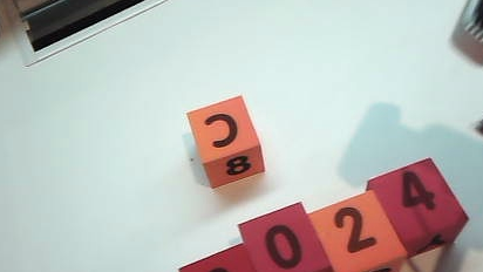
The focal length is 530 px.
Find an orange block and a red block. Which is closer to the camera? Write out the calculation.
Orange block: at (228, 142), depth ≈ 42.8 cm
Red block: at (285, 247), depth ≈ 37.6 cm
Comparison: 37.6 < 42.8
Closer: red block
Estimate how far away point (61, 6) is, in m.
0.618
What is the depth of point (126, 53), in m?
0.563
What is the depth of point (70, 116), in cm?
53.1
